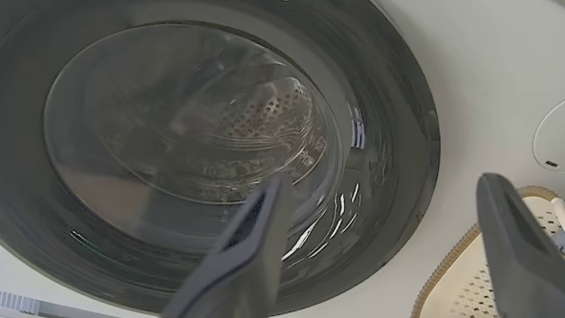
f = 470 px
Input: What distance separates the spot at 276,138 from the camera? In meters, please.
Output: About 0.548 meters from the camera.
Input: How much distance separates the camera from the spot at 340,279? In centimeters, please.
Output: 56.7 centimeters, roughly.
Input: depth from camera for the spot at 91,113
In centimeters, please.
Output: Maybe 50.3 centimeters.
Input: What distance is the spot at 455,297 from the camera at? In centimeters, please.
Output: 59.3 centimeters, roughly.
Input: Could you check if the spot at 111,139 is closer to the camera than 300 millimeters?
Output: No
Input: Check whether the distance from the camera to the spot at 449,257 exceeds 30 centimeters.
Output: Yes
